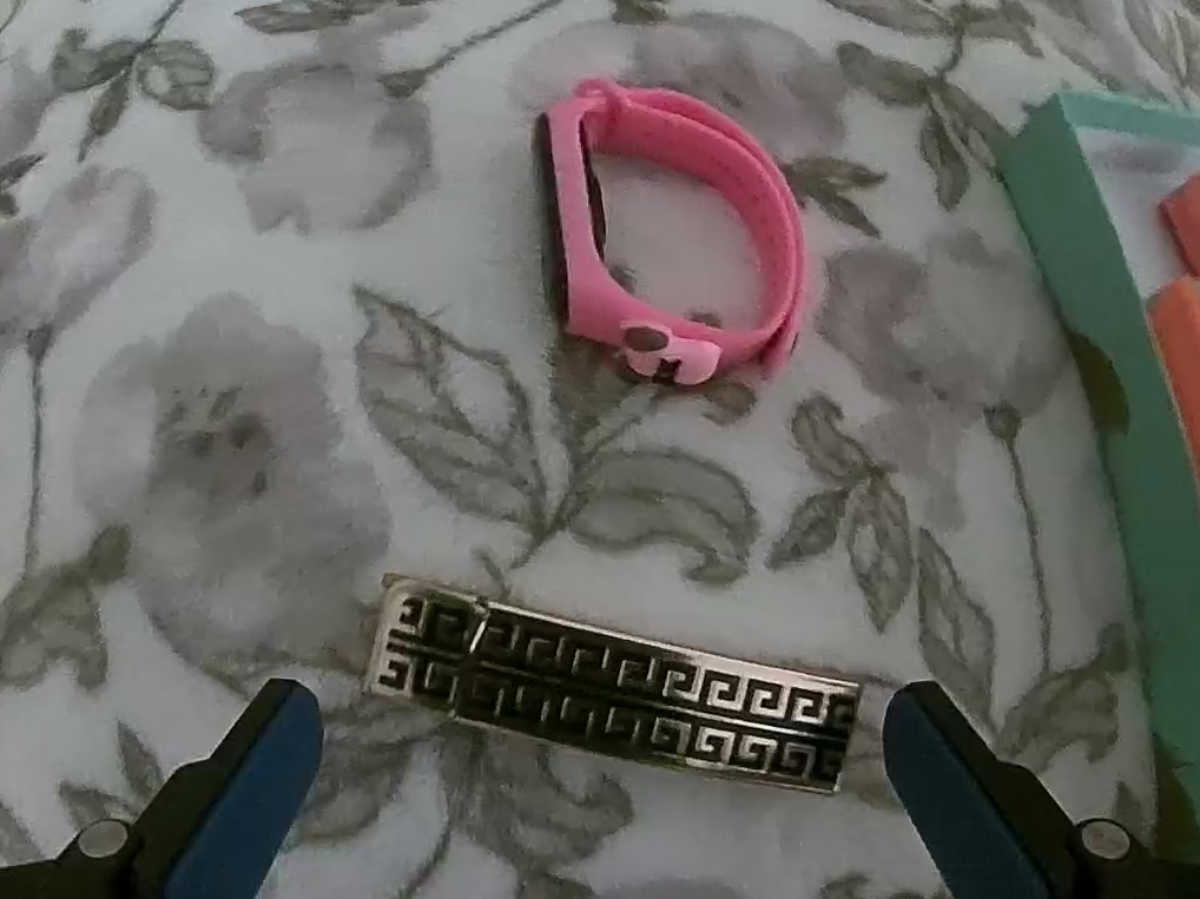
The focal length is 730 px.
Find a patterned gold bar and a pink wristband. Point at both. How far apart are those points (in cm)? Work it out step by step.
Patterned gold bar: pixel (473, 659), depth: about 10.8 cm
Pink wristband: pixel (663, 127), depth: about 13.3 cm
Gap in the image plane: about 10.4 cm
Depth gap = 13.3 - 10.8 = 2.5 cm
Distance = sqrt(gap in the image plane^2 + depth gap^2) = sqrt(10.4^2 + 2.5^2) = 10.7 cm
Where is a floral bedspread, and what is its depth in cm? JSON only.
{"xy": [100, 292], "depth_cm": 13.0}
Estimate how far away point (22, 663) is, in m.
0.113
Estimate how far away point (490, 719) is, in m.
0.107
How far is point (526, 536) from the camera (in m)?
0.127
